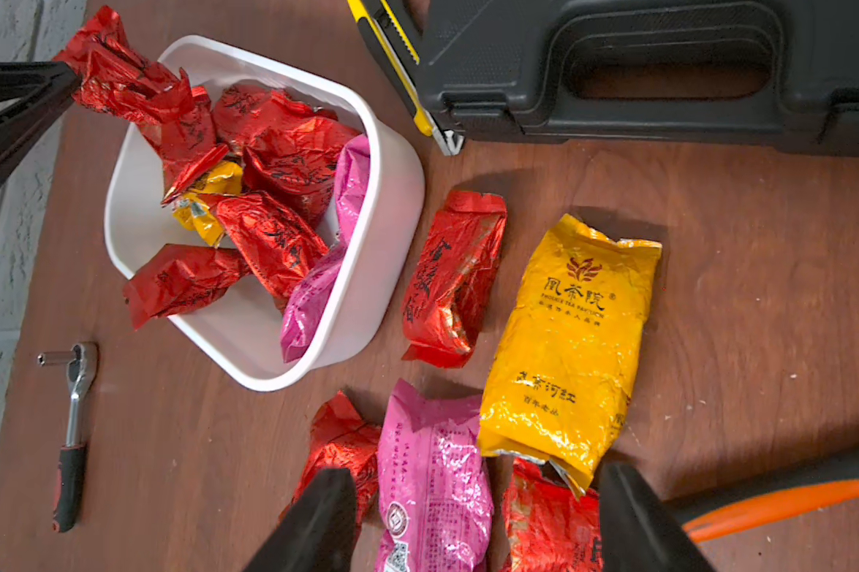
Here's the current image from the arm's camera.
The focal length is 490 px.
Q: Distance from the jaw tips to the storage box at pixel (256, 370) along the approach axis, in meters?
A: Roughly 0.147 meters.
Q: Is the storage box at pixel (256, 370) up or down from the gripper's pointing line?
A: Down.
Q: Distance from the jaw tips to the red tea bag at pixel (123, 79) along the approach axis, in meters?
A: Roughly 0.253 meters.
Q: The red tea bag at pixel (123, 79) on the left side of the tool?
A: Yes.
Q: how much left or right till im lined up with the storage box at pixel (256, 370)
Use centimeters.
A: 12.6 centimeters to the left.
